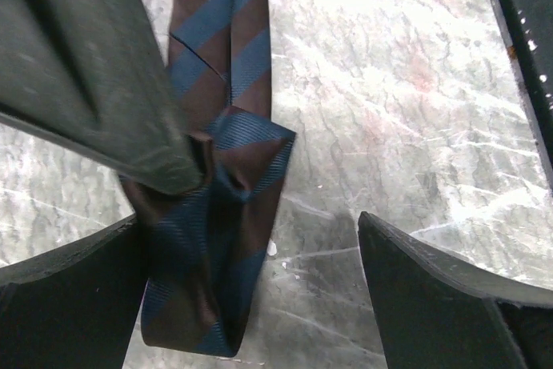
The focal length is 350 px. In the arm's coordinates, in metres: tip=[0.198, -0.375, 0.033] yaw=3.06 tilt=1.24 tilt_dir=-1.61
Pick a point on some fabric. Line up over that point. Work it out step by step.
Fabric: at (206, 321)
Spot straight below the gripper: (262, 226)
Gap right in the image ~ -0.019 m
Gap up in the image ~ -0.042 m
Image right, in the arm's axes = (cos(yaw), sin(yaw)) = (cos(3.06), sin(3.06)) = (-0.997, 0.082)
Image up, in the arm's axes = (-sin(yaw), cos(yaw)) = (-0.082, -0.997)
Move = gap right * image right + gap up * image up = -0.019 * (-0.997, 0.082) + (-0.042) * (-0.082, -0.997) = (0.022, 0.040) m
Goal = tip + move = (0.198, -0.375) + (0.022, 0.040) = (0.220, -0.335) m
Distance to move = sqrt(0.022**2 + 0.040**2) = 0.046 m
Lined up to begin with (within 0.02 m)? 0.046 >= 0.02, so no
